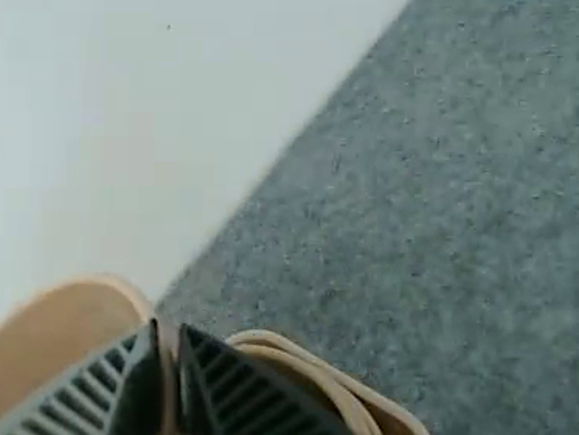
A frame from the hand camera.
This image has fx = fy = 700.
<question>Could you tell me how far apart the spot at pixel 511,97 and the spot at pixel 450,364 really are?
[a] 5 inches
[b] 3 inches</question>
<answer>[a] 5 inches</answer>
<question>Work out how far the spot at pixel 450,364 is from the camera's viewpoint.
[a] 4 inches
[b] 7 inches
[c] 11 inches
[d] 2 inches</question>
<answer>[c] 11 inches</answer>
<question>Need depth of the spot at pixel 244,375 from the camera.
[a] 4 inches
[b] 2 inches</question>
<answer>[a] 4 inches</answer>
